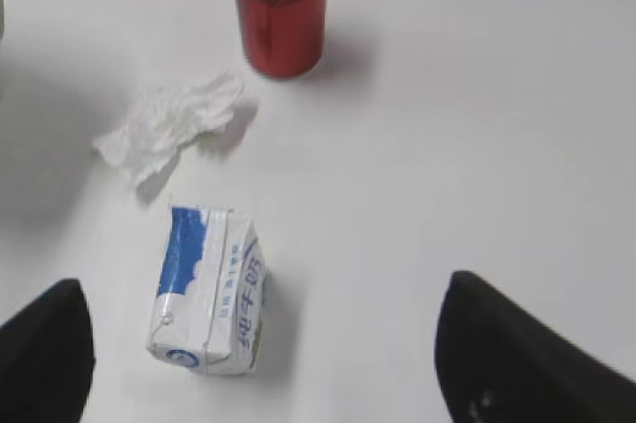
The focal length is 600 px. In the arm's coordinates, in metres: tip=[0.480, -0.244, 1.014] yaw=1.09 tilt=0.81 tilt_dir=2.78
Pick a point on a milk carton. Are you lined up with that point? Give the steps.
Milk carton: pixel (205, 326)
Spot straight below the gripper: (315, 395)
Error right in the image ~ -0.039 m
Error up in the image ~ 0.021 m
Image right, in the arm's axes = (cos(yaw), sin(yaw)) = (cos(1.09), sin(1.09)) = (0.462, 0.887)
Image up, in the arm's axes = (-sin(yaw), cos(yaw)) = (-0.887, 0.462)
Move = error right * image right + error up * image up = -0.039 * (0.462, 0.887) + 0.021 * (-0.887, 0.462) = (-0.037, -0.025) m
Goal = tip + move = (0.480, -0.244) + (-0.037, -0.025) = (0.443, -0.269) m
Length of the move = sqrt((-0.037)**2 + (-0.025)**2) = 0.045 m
Lined up (within 0.02 m)? 0.045 >= 0.02, so no
